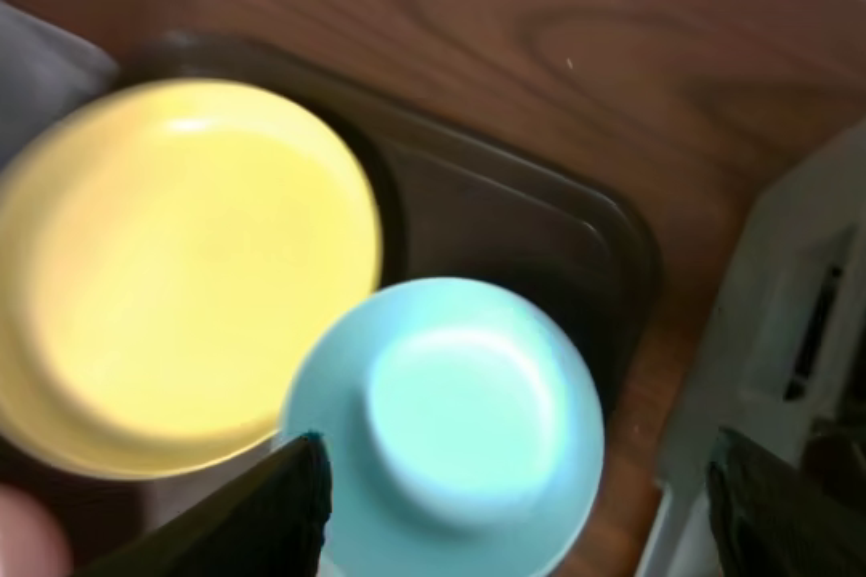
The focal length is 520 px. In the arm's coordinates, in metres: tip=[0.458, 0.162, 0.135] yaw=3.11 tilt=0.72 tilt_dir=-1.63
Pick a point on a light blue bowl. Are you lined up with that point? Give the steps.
Light blue bowl: at (457, 407)
Spot straight below the gripper: (503, 458)
Offset right in the image ≈ -0.020 m
Offset up in the image ≈ 0.020 m
Image right, in the arm's axes = (cos(yaw), sin(yaw)) = (cos(3.11), sin(3.11)) = (-1.000, 0.032)
Image up, in the arm's axes = (-sin(yaw), cos(yaw)) = (-0.032, -1.000)
Move = offset right * image right + offset up * image up = -0.020 * (-1.000, 0.032) + 0.020 * (-0.032, -1.000) = (0.019, -0.021) m
New position = tip + move = (0.458, 0.162) + (0.019, -0.021) = (0.477, 0.141) m
Distance to move = sqrt(0.019^2 + (-0.021)^2) = 0.028 m
Lined up (within 0.02 m)? 0.028 >= 0.02, so no
